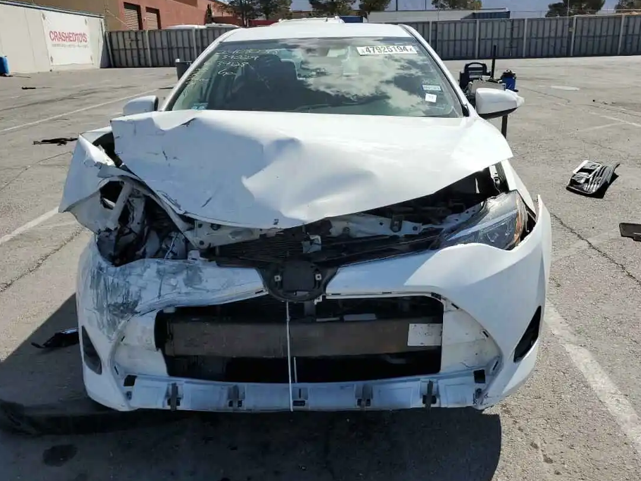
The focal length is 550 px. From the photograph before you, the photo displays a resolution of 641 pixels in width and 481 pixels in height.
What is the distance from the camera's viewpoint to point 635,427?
2.41 m

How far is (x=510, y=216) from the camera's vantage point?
2224mm

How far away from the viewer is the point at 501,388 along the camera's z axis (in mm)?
2048

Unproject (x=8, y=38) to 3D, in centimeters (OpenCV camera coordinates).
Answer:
(-1444, -934, 2594)

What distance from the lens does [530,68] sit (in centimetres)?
2547

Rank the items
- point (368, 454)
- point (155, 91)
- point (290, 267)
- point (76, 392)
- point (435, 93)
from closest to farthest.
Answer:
point (290, 267) → point (368, 454) → point (76, 392) → point (435, 93) → point (155, 91)

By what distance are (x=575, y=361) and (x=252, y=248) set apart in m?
1.91

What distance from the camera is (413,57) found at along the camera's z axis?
3679mm

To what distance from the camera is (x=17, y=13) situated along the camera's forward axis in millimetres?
26720

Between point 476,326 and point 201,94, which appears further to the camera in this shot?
point 201,94

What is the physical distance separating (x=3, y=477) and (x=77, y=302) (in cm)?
78

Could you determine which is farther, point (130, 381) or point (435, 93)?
point (435, 93)

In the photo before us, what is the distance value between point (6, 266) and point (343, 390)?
11.5 ft

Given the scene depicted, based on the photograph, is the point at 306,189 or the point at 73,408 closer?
the point at 306,189

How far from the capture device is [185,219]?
7.15 feet

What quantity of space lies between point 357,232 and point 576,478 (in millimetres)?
1306

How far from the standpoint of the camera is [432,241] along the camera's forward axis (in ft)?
6.73

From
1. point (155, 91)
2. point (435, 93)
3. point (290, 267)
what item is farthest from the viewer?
point (155, 91)

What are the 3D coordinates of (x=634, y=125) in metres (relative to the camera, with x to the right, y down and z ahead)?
(5.69, -2.09, 9.91)

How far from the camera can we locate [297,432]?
2467 millimetres

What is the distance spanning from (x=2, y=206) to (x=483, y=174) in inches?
212

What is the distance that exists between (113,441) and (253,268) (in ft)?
3.75

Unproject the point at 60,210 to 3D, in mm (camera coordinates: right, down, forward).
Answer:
(-1099, -125, 2364)
